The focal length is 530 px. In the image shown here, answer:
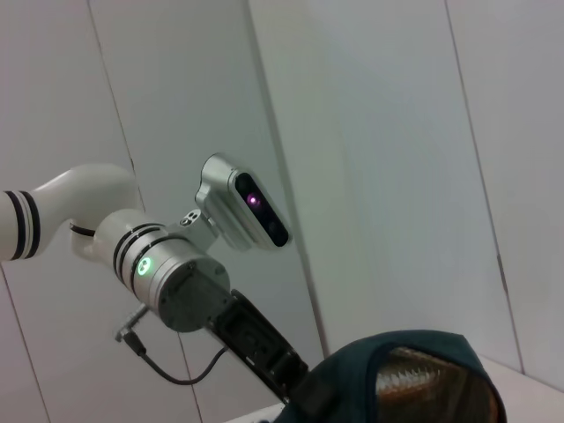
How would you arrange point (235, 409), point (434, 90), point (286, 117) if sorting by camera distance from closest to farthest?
point (434, 90)
point (286, 117)
point (235, 409)

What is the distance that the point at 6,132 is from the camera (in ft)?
4.360

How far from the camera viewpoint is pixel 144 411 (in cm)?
146.1

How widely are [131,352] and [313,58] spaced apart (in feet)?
3.003

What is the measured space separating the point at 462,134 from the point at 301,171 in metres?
0.646

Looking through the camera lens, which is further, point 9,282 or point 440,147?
point 9,282

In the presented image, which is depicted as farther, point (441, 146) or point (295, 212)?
point (295, 212)

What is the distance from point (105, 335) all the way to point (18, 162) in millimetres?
493

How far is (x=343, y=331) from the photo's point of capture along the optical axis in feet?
4.078

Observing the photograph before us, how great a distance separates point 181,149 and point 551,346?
1034 mm

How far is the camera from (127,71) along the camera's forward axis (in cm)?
135.9

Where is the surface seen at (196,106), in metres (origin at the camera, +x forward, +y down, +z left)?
(1.383, -0.278, 0.238)

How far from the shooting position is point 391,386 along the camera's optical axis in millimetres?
298

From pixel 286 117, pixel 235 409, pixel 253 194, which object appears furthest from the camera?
pixel 235 409

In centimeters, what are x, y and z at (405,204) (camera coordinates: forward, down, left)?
(79.2, -1.4, -17.5)

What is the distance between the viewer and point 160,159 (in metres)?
1.387

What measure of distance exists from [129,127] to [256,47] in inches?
15.21

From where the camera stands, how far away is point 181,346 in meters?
1.447

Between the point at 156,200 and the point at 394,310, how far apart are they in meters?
0.735

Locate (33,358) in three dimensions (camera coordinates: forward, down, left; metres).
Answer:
(1.400, 0.376, 0.662)

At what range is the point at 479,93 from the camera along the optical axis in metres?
0.582

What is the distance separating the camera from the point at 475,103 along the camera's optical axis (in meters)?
0.594

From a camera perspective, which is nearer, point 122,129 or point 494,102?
point 494,102
